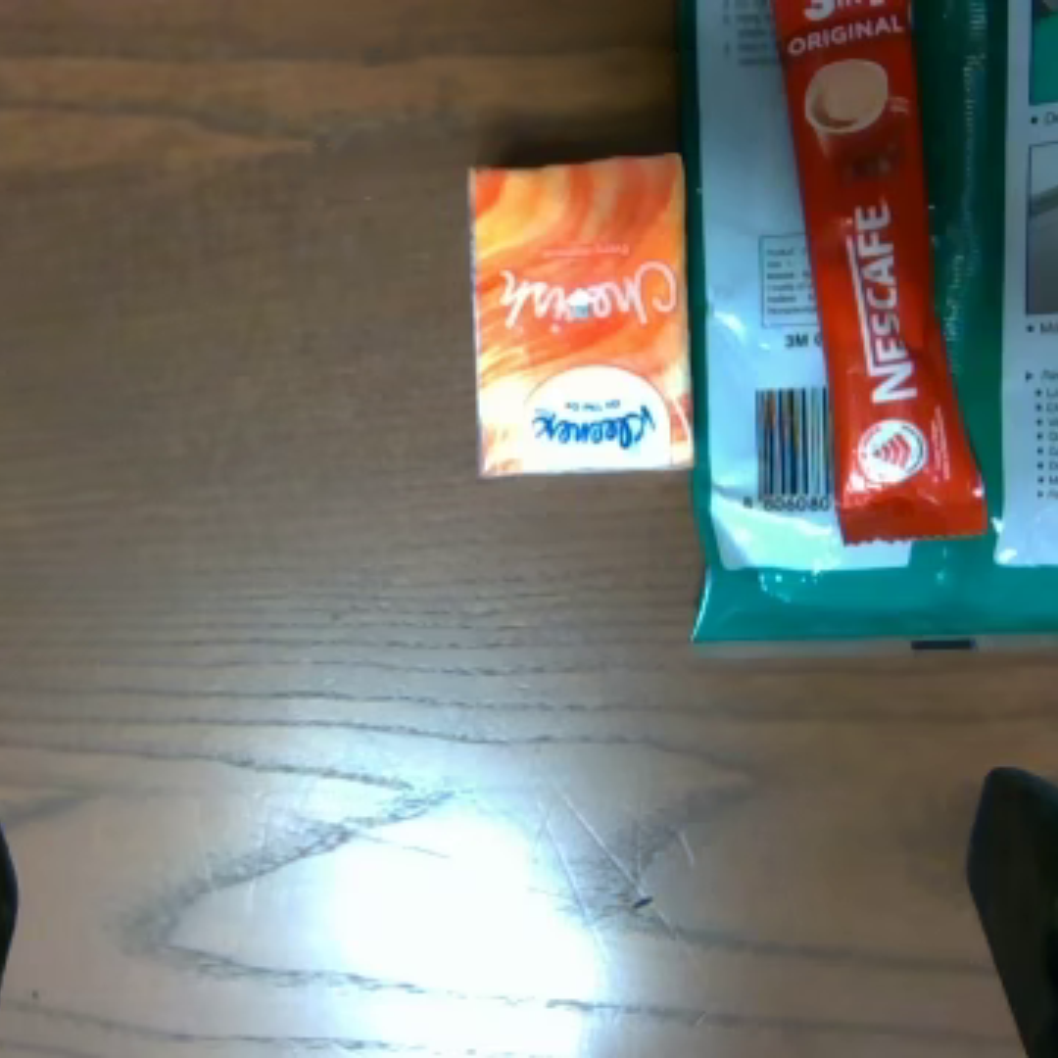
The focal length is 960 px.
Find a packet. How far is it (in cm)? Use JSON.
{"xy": [909, 498], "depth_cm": 22.6}
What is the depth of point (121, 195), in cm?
26.4
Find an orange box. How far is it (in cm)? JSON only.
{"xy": [577, 224], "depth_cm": 22.2}
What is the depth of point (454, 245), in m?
0.255
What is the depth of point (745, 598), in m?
0.248
